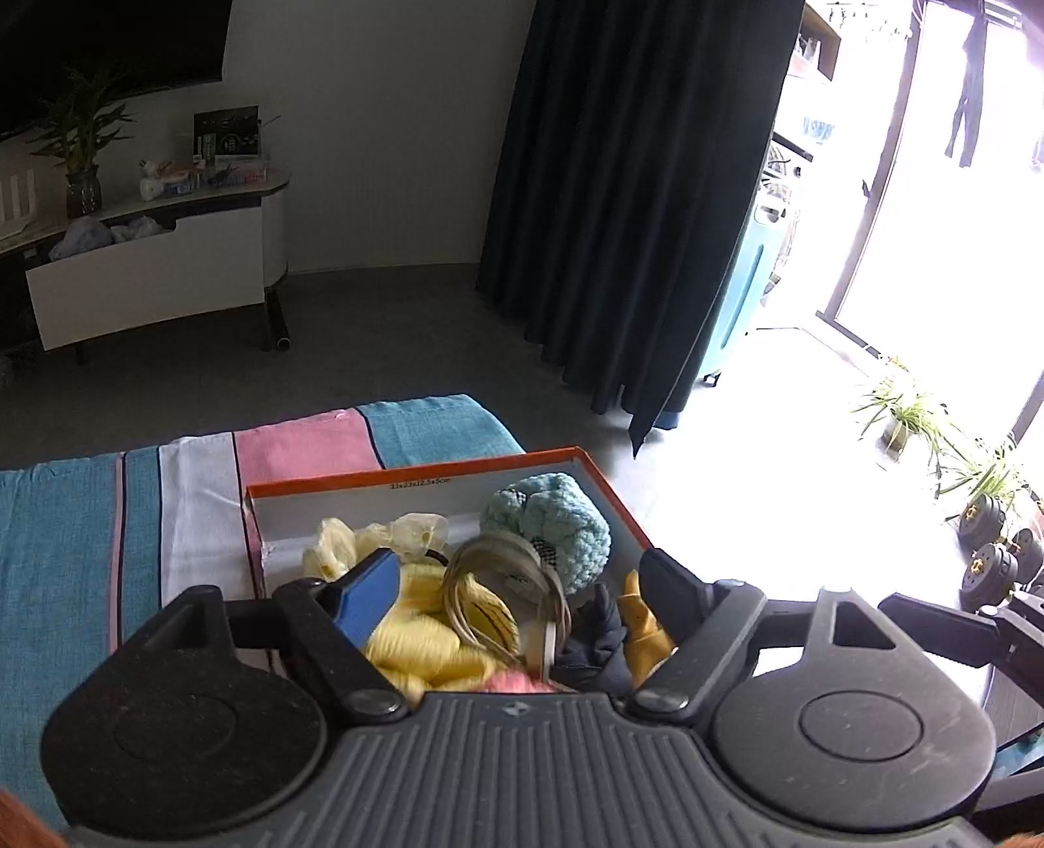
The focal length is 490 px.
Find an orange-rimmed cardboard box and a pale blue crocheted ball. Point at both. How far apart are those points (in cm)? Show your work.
Orange-rimmed cardboard box: at (417, 471), depth: about 28.8 cm
Pale blue crocheted ball: at (554, 522), depth: about 27.0 cm
Difference across the image: about 8.5 cm
Depth difference = 28.8 - 27.0 = 1.8 cm
Distance = sqrt(difference across the image^2 + depth difference^2) = sqrt(8.5^2 + 1.8^2) = 8.7 cm
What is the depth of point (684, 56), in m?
0.716
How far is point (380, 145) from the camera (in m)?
1.216
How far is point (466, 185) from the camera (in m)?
1.439
